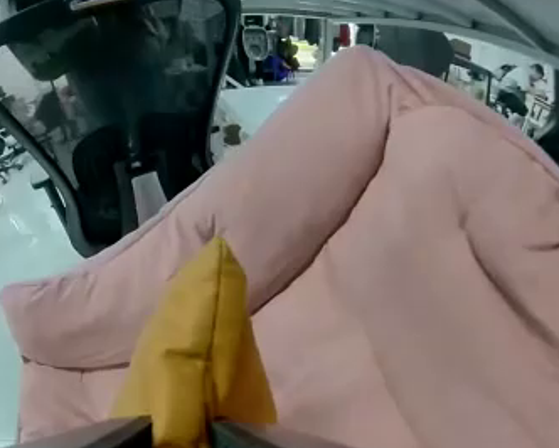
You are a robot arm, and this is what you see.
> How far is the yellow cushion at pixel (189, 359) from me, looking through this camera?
8.8 cm
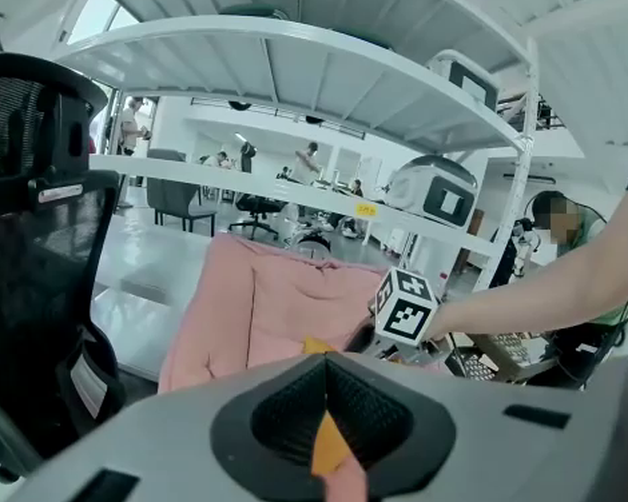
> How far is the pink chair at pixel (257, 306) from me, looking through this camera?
51.2 cm
